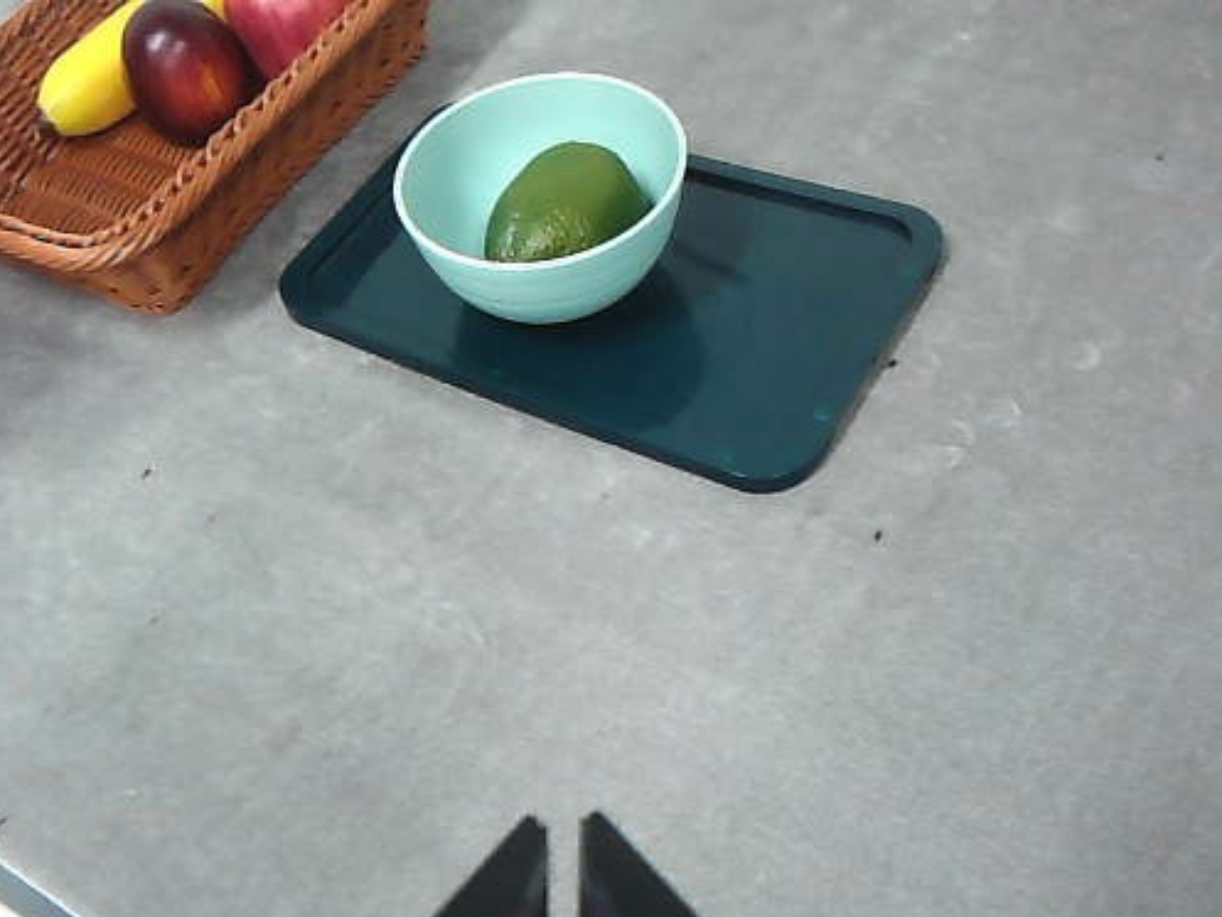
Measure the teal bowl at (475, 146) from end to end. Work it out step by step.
Physical size ~ 11.6 cm
Edges: (394, 199), (679, 199)
Size in pixels = 679 - 394 = 285 px
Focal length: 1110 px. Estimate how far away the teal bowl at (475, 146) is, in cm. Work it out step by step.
Distance from the camera = focal length * physical size / size in pixels = 1110 * 11.6 / 285 = 45.2 cm
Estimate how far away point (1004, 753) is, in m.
0.35
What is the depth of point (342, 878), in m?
0.36
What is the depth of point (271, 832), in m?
0.38
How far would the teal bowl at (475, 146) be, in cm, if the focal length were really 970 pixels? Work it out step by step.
Distance from the camera = focal length * physical size / size in pixels = 970 * 11.6 / 285 = 39.5 cm
